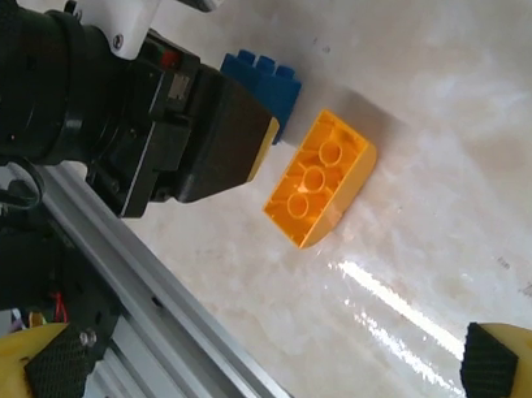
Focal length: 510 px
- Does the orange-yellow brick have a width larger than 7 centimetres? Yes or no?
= no
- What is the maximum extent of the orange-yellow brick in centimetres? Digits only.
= 6.4
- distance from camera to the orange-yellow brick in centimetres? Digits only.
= 25.6
